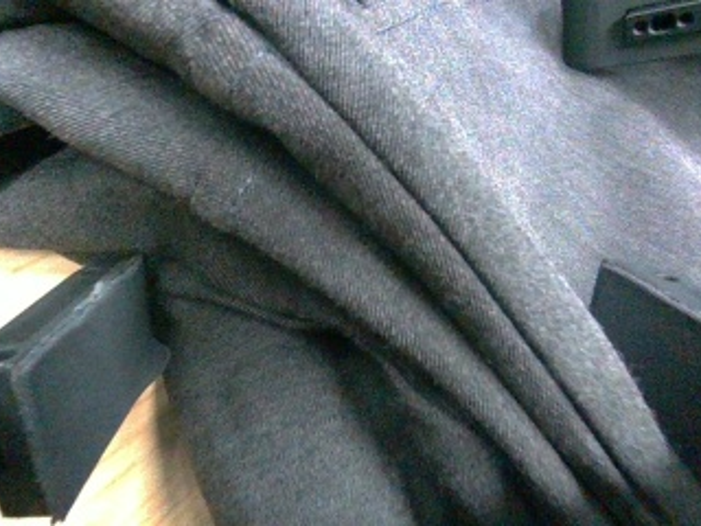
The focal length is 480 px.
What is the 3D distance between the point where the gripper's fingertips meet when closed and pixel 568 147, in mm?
61

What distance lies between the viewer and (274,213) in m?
0.069

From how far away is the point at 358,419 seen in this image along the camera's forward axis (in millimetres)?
80

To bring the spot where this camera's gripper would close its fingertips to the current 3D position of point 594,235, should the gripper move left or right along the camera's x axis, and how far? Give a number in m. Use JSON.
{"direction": "right", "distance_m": 0.051}

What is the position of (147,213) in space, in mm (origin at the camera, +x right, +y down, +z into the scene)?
(-35, -8, 79)

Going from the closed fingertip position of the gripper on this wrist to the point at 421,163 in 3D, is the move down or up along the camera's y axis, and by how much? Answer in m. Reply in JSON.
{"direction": "up", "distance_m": 0.019}

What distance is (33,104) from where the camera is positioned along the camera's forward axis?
6.8 centimetres

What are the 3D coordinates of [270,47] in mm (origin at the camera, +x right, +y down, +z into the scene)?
(-11, -29, 63)

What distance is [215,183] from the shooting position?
0.068m

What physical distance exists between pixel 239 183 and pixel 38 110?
0.107 feet

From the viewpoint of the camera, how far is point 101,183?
82 millimetres

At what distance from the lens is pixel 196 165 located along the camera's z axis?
6.9cm

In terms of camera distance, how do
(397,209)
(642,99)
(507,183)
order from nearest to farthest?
(397,209), (507,183), (642,99)

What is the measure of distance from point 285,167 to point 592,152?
88 mm

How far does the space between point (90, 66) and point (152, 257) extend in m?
0.032

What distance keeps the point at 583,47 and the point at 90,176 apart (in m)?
0.141

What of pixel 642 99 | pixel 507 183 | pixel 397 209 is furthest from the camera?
pixel 642 99

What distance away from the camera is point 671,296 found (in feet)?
0.238

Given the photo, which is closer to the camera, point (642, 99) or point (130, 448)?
point (130, 448)

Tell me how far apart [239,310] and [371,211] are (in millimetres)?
30

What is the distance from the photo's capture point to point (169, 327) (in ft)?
0.269

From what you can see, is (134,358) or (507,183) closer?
(134,358)

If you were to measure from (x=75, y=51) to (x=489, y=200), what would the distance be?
0.220 feet

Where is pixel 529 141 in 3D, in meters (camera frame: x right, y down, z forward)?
(0.043, -0.029, 0.117)

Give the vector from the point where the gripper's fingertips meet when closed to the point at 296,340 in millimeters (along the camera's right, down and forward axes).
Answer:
(-13, 7, -33)

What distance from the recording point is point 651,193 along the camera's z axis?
0.383ft
